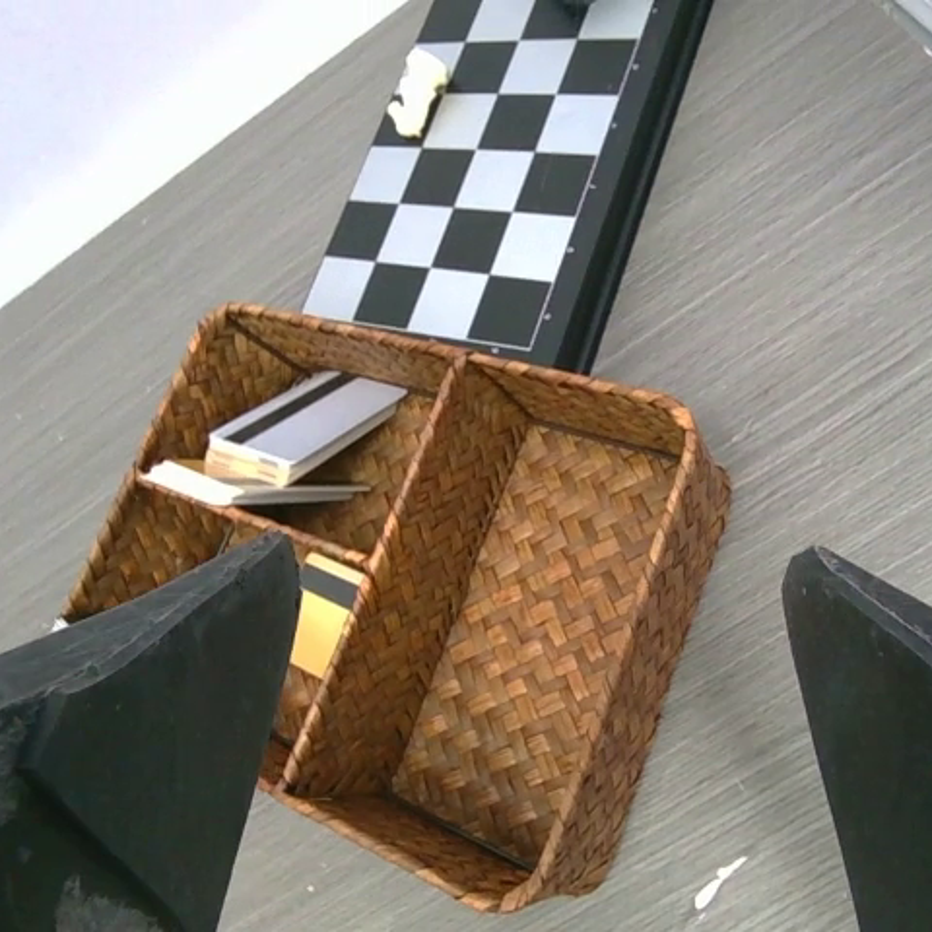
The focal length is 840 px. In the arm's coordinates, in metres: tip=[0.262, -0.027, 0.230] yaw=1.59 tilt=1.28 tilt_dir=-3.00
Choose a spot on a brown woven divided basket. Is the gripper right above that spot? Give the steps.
Brown woven divided basket: pixel (531, 532)
Going straight down, the gripper lands at: (752, 695)
Gap right in the picture ≈ -0.098 m
Gap up in the picture ≈ 0.078 m
Picture right, in the arm's axes = (cos(yaw), sin(yaw)) = (cos(1.59), sin(1.59)) = (-0.019, 1.000)
Picture up, in the arm's axes = (-sin(yaw), cos(yaw)) = (-1.000, -0.019)
Move = gap right * picture right + gap up * picture up = -0.098 * (-0.019, 1.000) + 0.078 * (-1.000, -0.019) = (-0.076, -0.099) m
New position = tip + move = (0.262, -0.027) + (-0.076, -0.099) = (0.186, -0.126) m
Length of the move = sqrt((-0.076)^2 + (-0.099)^2) = 0.125 m
Lined up (within 0.02 m)? 0.125 >= 0.02, so no
